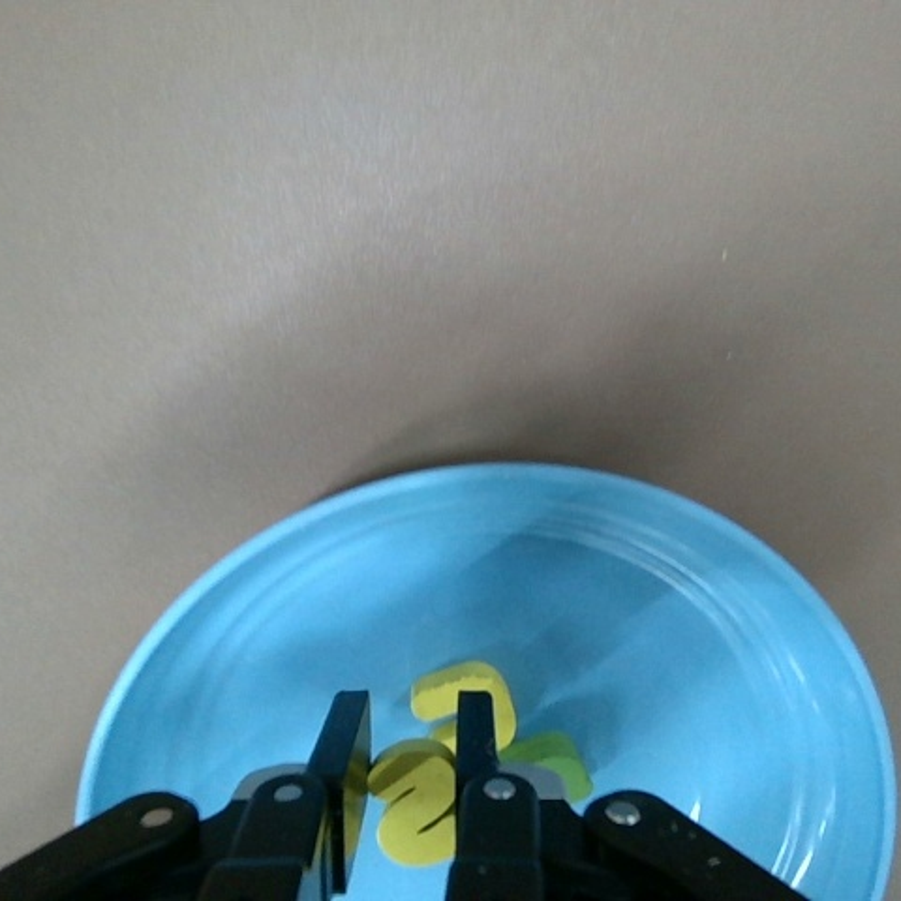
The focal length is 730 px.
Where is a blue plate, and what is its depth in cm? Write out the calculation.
Pixel: (648, 633)
Edges: (157, 625), (879, 704)
Size in the image = √((879 − 157)² + (704 − 625)²) = 726 px
True size ≈ 16.6 cm
Distance from the camera = focal length × true size ÷ size in the image = 730 × 16.6 ÷ 726 = 16.7 cm
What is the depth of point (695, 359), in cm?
17.9
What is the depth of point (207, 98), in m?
0.161
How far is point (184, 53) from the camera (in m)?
0.159
